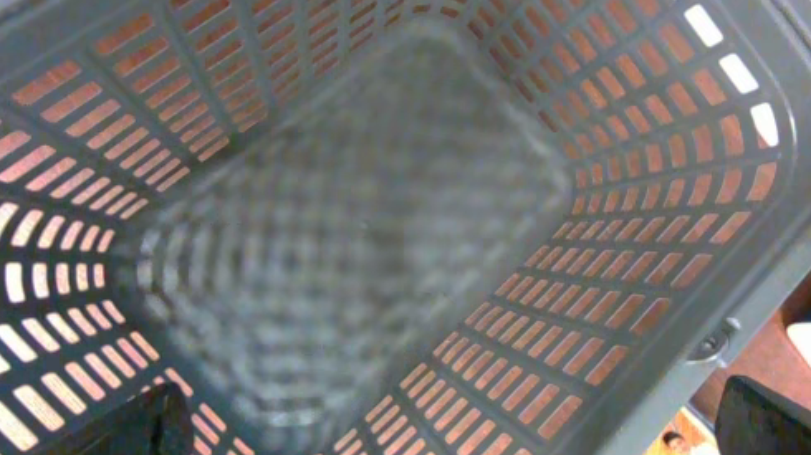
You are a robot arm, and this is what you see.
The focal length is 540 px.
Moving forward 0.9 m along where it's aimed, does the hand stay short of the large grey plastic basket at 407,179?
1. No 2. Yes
1.
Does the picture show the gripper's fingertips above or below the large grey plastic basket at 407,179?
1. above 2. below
2.
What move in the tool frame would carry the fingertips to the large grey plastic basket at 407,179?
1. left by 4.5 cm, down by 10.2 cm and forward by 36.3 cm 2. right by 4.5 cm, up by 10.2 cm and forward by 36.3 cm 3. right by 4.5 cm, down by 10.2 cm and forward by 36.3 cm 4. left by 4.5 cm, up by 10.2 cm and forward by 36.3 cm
1.
